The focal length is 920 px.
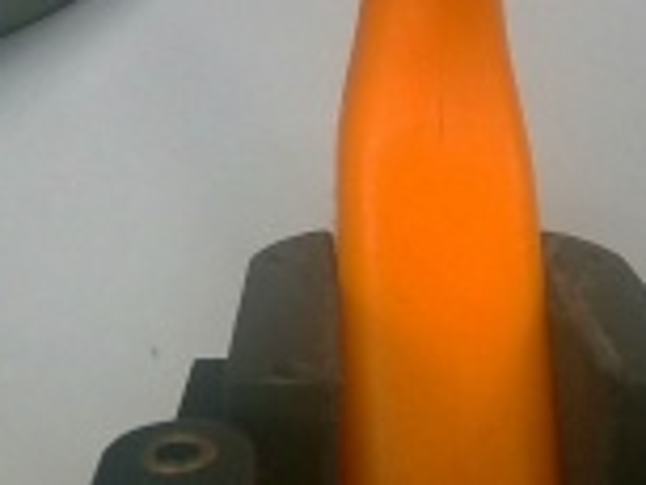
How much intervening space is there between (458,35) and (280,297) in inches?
1.21

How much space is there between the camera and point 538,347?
0.089 meters

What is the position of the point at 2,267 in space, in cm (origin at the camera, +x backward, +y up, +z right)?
(-24.4, -0.7, -8.4)

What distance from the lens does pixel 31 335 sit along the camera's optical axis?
231 millimetres

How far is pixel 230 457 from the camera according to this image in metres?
0.073

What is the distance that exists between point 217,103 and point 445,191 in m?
0.179

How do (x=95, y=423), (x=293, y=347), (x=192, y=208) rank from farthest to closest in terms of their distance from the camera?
(x=192, y=208)
(x=95, y=423)
(x=293, y=347)

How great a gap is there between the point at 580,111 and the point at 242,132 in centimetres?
8.7

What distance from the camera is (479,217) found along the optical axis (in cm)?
8.4

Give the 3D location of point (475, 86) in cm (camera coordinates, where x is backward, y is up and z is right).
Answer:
(-8.3, 1.4, 1.4)

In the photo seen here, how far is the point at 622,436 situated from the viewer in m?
0.076

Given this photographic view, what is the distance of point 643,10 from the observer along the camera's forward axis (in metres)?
0.238

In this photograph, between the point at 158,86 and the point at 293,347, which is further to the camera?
the point at 158,86

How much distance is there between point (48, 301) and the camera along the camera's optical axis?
235 millimetres

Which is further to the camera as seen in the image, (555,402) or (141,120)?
(141,120)

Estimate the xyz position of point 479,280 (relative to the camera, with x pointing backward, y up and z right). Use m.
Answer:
(-0.086, -0.004, 0.015)

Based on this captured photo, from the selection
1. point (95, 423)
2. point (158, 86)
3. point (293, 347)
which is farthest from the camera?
point (158, 86)

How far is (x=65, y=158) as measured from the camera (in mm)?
257

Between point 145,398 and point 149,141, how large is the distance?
75 millimetres

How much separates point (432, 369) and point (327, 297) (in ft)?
0.043

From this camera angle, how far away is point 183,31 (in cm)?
27.1

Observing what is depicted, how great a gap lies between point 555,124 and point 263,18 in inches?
3.55
